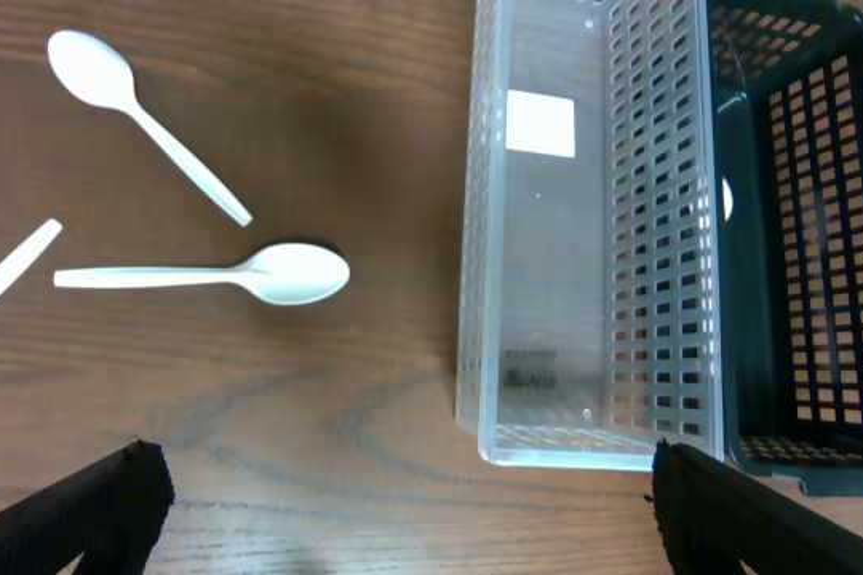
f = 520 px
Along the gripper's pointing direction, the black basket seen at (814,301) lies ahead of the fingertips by 24cm.
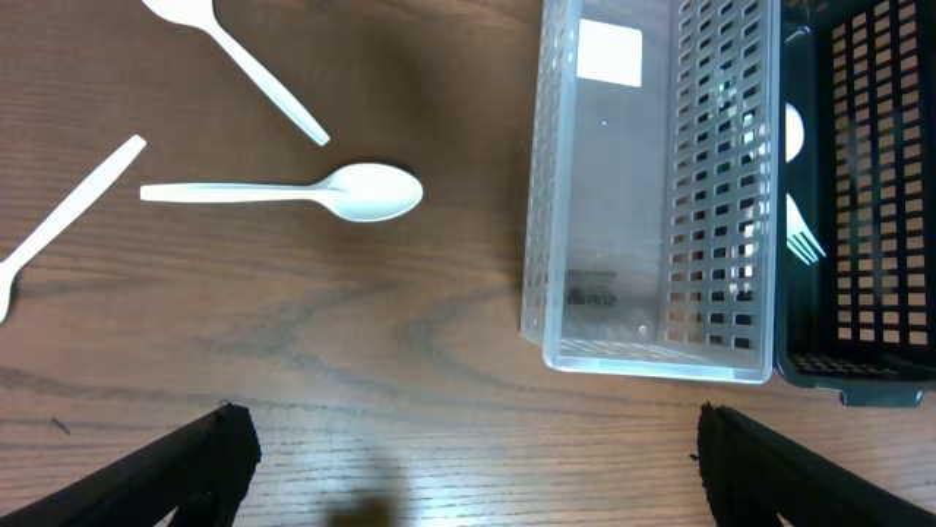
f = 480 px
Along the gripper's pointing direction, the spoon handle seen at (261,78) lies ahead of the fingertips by 25cm.
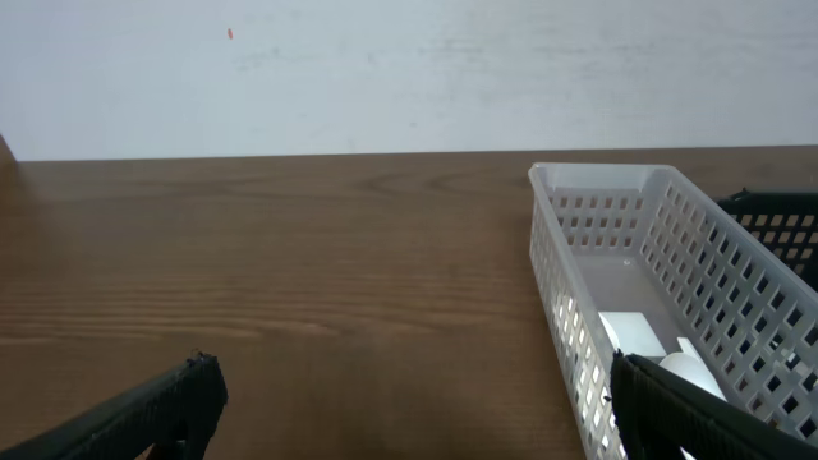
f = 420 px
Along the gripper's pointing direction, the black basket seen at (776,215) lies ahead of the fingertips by 23cm.
